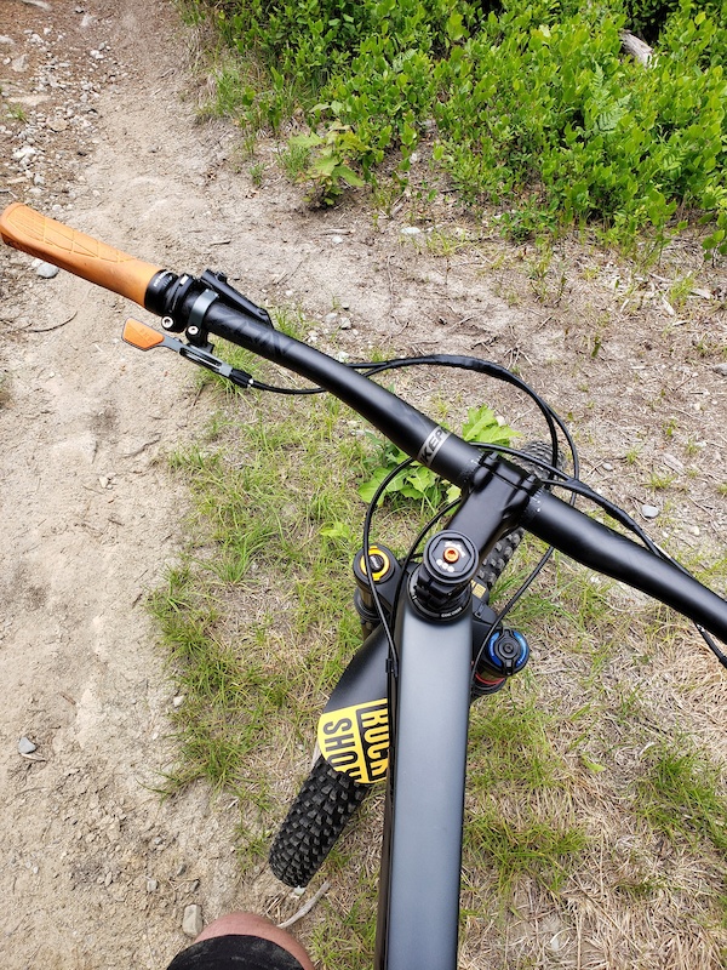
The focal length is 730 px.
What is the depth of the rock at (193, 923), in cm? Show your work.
Endpoints: (194, 904), (191, 938)
True size: about 5.7 cm
Apparent size = sqrt((194 - 191)^2 + (938 - 904)^2) = 34 px
Distance = focal length * true size / apparent size = 730 * 5.7 / 34 = 122.4 cm
